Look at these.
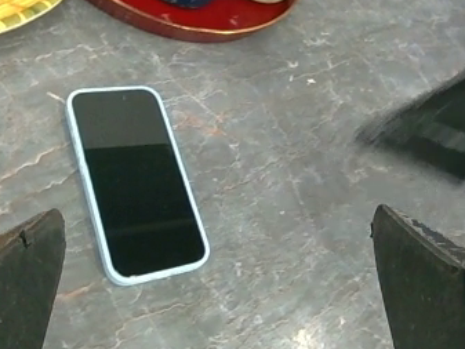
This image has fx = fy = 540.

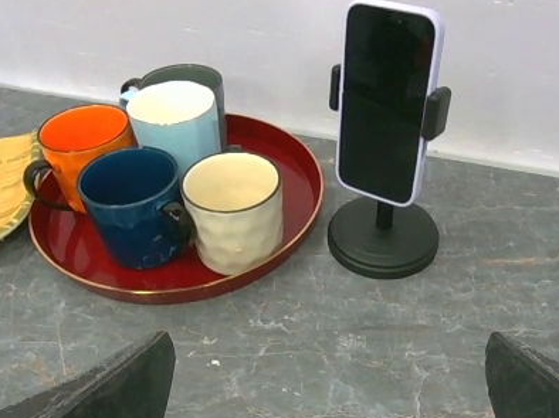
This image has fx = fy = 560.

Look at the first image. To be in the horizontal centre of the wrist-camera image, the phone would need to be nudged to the right.
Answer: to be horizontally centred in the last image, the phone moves left.
